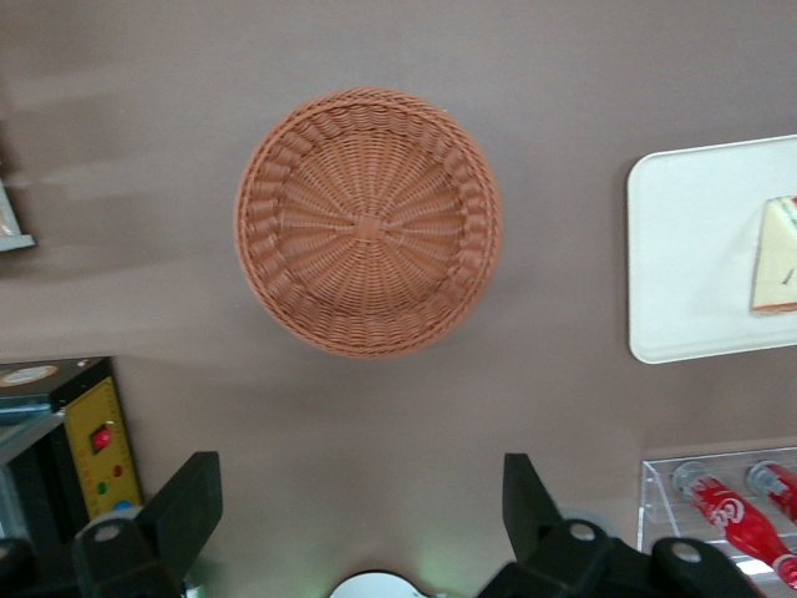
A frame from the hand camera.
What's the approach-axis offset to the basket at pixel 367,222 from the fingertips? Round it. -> About 43cm.
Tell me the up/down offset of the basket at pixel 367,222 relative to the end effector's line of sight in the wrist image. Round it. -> The basket at pixel 367,222 is 8cm up.
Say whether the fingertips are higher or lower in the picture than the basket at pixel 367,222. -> The fingertips are lower in the picture.
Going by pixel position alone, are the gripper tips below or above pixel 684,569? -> The gripper tips appear above pixel 684,569 in the camera image.
